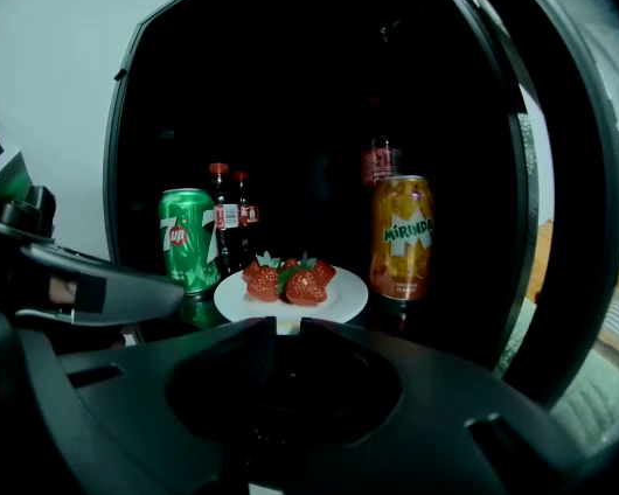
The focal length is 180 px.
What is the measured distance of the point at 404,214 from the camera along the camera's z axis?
142 millimetres

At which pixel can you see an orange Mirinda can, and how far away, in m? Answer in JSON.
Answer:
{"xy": [402, 239], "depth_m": 0.147}

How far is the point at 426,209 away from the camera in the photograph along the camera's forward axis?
0.139m

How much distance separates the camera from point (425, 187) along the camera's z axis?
0.138m

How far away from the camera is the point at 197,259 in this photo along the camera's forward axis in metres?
0.163

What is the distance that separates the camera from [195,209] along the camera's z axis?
15.5 cm

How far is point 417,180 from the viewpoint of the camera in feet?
0.450

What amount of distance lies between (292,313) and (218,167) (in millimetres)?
215

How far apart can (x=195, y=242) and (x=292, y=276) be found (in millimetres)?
107

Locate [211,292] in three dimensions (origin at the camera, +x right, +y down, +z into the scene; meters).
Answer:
(-0.110, 0.053, 0.181)

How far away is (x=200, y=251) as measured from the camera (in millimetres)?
164

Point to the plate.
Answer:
[350,298]

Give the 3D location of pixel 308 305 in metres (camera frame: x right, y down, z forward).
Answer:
(0.000, 0.048, 0.143)

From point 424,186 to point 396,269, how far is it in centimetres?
7.7

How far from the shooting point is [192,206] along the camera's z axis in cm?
15.2

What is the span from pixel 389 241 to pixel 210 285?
0.189 meters
